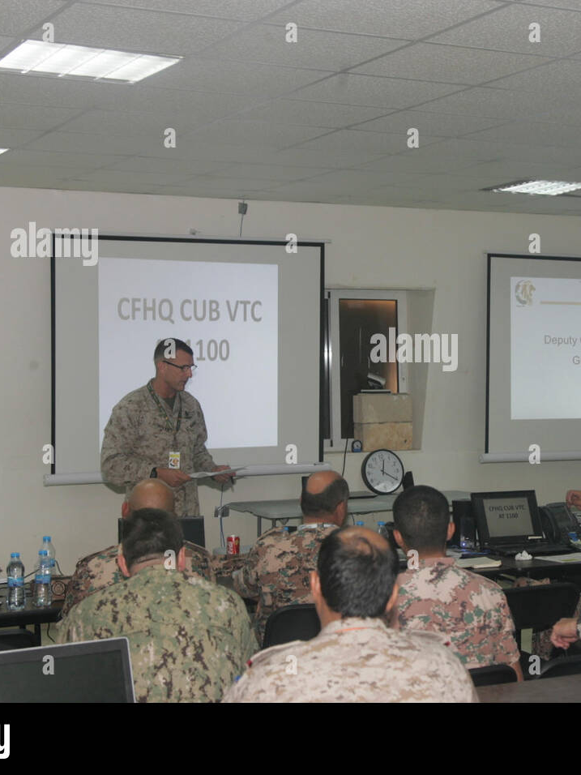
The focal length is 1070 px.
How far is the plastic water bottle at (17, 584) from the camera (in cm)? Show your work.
Edge pixels: (15, 552), (16, 610)
Actual size ≈ 23.0 cm
Size in the image = sqrt((16 - 15)^2 + (610 - 552)^2) = 58 px
Depth = focal length * actual size / size in the image = 1070 * 23.0 / 58 = 424.3 cm
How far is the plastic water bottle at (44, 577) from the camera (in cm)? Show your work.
Edge pixels: (43, 548), (43, 606)
Actual size ≈ 23.4 cm
Size in the image = 606 - 548 = 58 px
Depth = focal length * actual size / size in the image = 1070 * 23.4 / 58 = 431.7 cm
